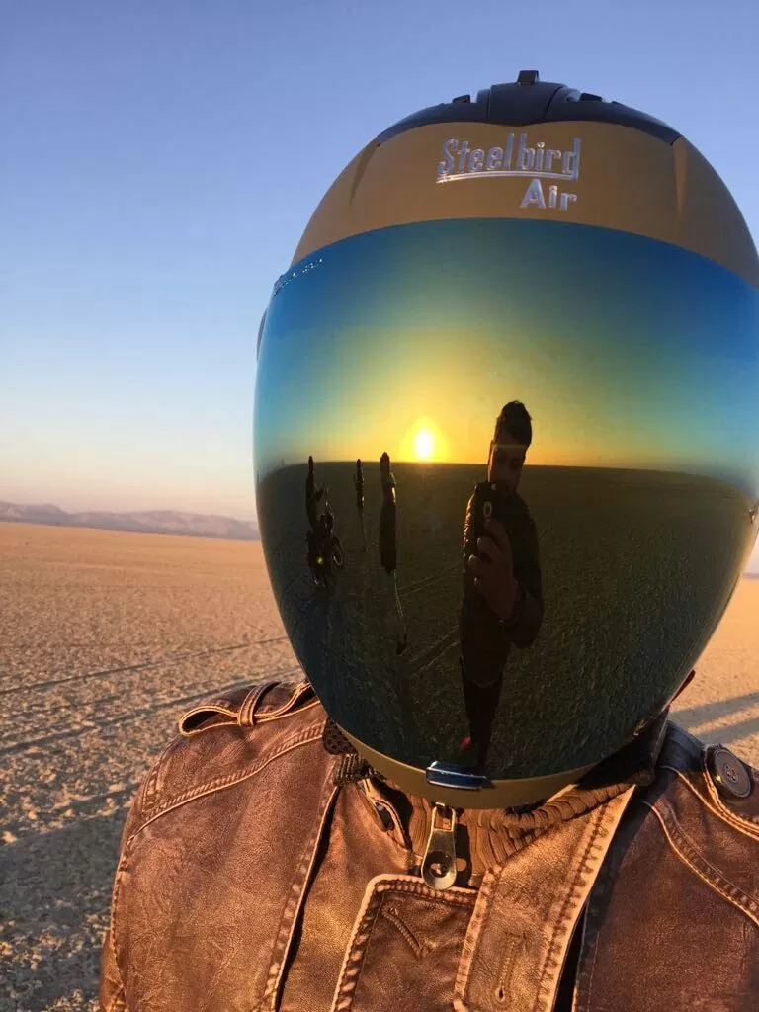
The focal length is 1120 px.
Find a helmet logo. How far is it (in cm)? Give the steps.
Pixel: (516, 167)
Edges: (443, 156), (579, 177)
Size in pixels = √((579 − 443)² + (177 − 156)²) = 138 px
Real size ≈ 7.0 cm
Distance = focal length × real size / size in pixels = 1120 × 7.0 / 138 = 56.8 cm
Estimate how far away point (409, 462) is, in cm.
55.8
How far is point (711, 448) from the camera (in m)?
0.580
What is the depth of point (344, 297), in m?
0.590
